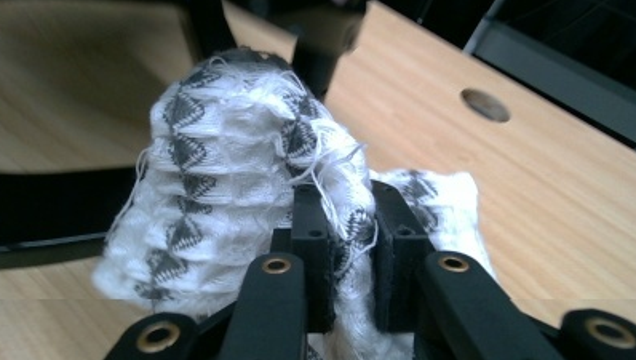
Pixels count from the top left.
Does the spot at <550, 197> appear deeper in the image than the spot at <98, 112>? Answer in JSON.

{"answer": true}

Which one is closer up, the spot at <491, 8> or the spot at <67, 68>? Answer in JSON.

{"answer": "spot at <67, 68>"}

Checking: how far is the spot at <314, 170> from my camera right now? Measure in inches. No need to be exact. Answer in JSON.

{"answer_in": 4}

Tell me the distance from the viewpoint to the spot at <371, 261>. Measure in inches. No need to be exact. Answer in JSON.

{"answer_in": 3}

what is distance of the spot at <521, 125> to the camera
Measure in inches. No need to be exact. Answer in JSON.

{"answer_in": 12}

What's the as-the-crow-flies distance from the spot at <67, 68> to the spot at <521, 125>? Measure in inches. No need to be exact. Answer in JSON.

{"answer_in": 14}

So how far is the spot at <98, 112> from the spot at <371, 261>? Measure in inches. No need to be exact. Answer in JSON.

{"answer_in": 7}

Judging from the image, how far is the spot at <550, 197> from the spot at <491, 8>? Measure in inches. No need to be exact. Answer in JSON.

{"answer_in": 57}

